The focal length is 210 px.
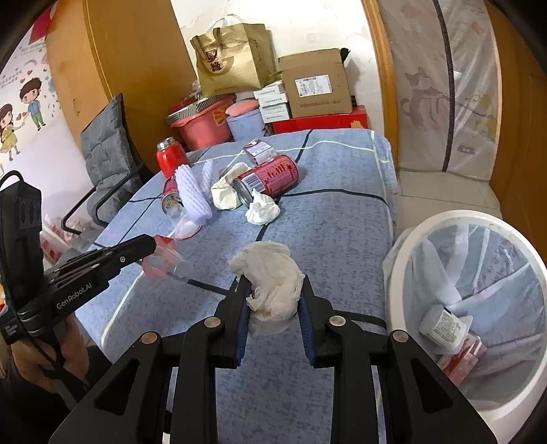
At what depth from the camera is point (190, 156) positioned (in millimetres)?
603

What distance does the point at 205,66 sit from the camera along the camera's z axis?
636 mm

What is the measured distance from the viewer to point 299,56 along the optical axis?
56.9cm

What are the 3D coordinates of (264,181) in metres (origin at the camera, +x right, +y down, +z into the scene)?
(-0.010, -0.064, 0.272)

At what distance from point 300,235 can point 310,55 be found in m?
0.720

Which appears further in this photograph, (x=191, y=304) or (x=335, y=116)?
(x=335, y=116)

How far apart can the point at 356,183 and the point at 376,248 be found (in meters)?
0.116

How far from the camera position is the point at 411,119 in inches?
34.79

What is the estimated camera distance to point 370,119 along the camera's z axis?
0.788m

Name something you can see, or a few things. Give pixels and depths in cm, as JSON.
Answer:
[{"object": "thin plastic cup", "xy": [162, 262], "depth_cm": 19.2}, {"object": "crumpled tissue", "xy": [269, 274], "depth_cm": 10.7}, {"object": "bin", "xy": [403, 245], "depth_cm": 18.1}]

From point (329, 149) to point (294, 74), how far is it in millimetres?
506

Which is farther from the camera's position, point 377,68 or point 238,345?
point 377,68

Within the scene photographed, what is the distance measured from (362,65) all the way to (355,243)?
86.9 centimetres

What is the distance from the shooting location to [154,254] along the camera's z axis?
18.8 centimetres

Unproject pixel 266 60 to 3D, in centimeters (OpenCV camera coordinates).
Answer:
(-2.5, -70.6, 67.0)

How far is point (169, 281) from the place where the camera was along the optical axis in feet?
0.758

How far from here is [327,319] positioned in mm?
80

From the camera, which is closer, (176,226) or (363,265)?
(363,265)
